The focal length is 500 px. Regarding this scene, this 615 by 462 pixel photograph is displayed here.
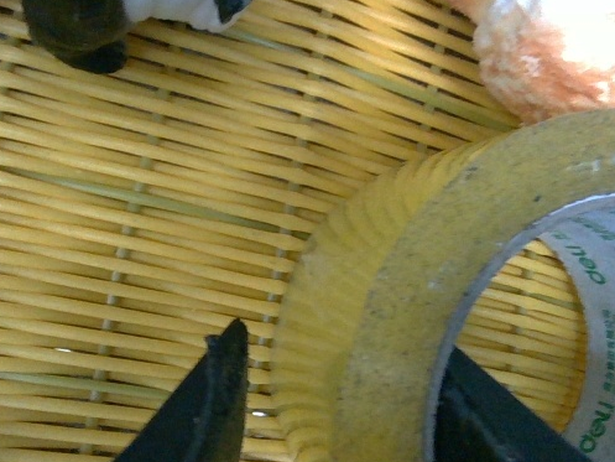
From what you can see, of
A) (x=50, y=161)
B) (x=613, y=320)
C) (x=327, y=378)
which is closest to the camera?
(x=327, y=378)

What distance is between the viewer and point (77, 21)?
8.3cm

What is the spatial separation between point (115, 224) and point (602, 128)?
0.100m

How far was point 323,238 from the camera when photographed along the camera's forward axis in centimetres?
11.5

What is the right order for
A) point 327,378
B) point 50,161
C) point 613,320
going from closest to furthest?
point 327,378 < point 50,161 < point 613,320

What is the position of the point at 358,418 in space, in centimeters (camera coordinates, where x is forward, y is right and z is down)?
(7.3, 0.7, 2.8)

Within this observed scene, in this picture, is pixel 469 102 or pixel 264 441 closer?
pixel 264 441

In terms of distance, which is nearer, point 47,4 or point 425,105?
point 47,4

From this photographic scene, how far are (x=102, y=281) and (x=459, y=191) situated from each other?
0.080 m

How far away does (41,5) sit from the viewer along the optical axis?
81 mm

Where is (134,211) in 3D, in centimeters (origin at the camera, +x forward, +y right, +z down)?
(11.4, -4.1, -0.5)

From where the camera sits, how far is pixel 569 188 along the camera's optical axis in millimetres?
84

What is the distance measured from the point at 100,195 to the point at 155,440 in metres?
0.066

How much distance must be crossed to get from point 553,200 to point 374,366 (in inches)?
1.59

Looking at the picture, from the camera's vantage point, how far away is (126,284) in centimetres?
11.3

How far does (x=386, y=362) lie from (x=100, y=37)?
75mm

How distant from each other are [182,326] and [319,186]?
4.9 centimetres

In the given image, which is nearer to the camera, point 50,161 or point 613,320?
point 50,161

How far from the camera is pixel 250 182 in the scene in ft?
0.401

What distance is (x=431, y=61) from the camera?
13.9 centimetres

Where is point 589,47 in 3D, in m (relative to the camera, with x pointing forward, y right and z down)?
(0.094, 0.052, -0.034)

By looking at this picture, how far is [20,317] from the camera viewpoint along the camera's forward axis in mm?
105

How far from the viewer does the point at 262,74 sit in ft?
0.407
